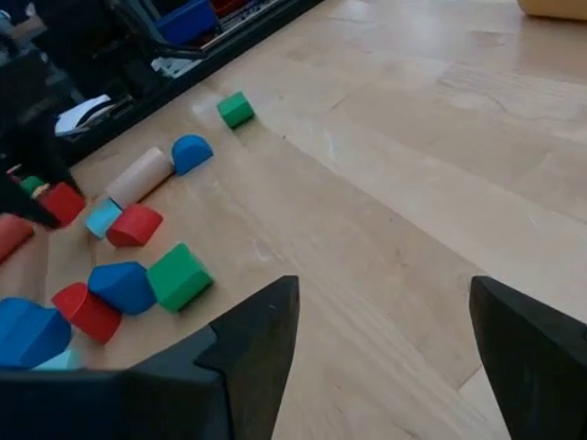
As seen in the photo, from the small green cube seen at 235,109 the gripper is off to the right.
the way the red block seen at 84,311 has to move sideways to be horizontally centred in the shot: right.
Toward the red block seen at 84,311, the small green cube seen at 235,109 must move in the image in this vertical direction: down.
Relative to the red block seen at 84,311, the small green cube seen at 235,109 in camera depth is farther.
